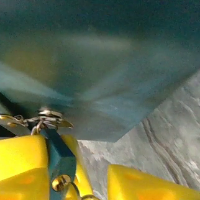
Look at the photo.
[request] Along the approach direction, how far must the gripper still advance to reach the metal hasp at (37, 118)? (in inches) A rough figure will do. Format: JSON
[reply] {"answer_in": 1}
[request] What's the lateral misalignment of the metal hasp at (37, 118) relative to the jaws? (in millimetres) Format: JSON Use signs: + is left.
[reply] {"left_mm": 19}
